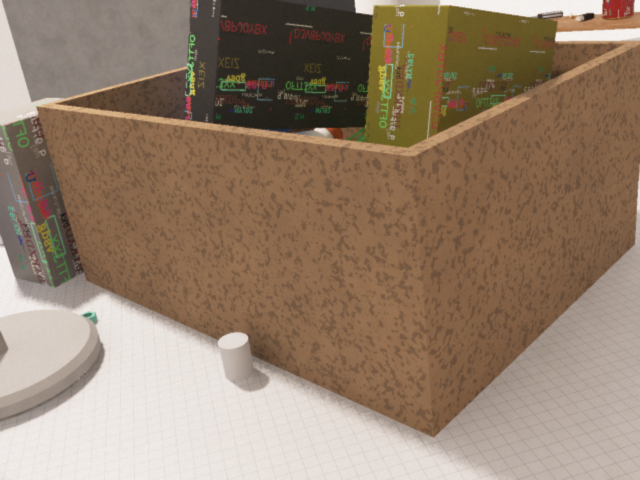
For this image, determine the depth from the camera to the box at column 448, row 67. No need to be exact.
Approximately 17 inches.
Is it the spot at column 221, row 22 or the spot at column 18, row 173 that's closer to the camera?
The spot at column 221, row 22, it seems.
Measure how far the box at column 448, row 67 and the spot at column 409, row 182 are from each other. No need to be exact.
About 5 inches.
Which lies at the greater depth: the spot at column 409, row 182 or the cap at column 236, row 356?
the cap at column 236, row 356
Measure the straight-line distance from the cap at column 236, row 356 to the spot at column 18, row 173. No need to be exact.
The distance is about 11 inches.
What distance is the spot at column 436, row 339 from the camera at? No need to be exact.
Roughly 15 inches.
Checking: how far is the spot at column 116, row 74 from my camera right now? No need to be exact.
106 inches, roughly.
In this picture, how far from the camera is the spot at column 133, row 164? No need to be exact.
About 21 inches from the camera.
